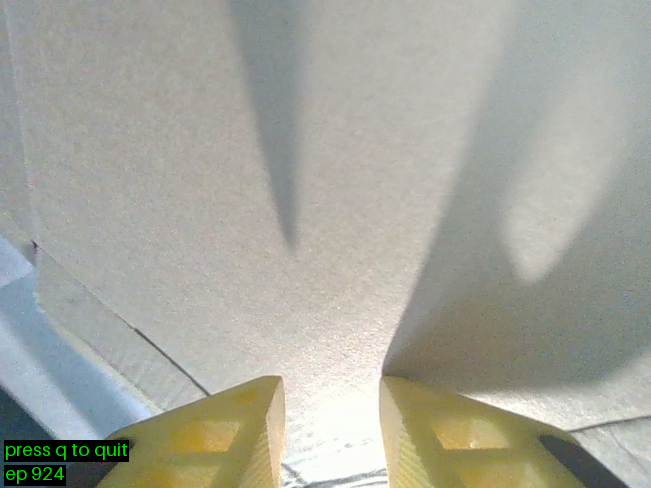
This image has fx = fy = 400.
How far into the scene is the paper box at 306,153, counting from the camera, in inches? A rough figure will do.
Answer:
About 3 inches from the camera.
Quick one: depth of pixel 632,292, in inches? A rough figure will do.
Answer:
Roughly 2 inches.
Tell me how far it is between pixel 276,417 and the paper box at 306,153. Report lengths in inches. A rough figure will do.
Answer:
Best guess: 2 inches.
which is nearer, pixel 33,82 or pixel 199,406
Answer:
That would be pixel 199,406.
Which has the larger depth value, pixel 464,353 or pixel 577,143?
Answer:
pixel 464,353
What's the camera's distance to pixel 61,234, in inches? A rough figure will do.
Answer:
Its depth is about 6 inches.
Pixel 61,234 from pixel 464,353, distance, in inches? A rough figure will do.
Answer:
Approximately 6 inches.
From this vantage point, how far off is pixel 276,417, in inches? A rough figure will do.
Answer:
Close to 3 inches.
